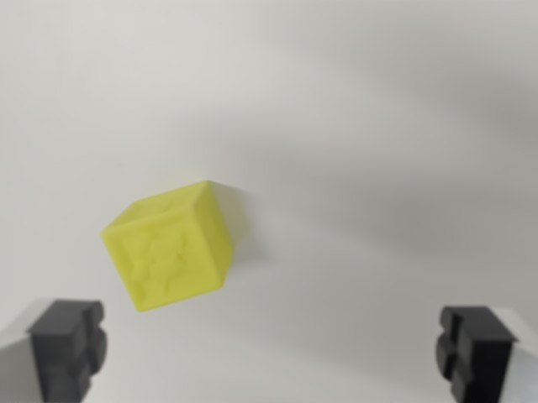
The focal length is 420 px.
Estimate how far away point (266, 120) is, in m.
0.27
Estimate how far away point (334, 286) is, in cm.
30.7
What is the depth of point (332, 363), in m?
0.33
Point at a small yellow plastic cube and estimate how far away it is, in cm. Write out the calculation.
Location: (169, 243)
Edge pixels: (115, 265), (226, 228)
Apparent size = √((226 − 115)² + (265 − 228)²) = 117 px
Actual size ≈ 7.2 cm
Depth = focal length × actual size ÷ apparent size = 420 × 7.2 ÷ 117 = 25.8 cm
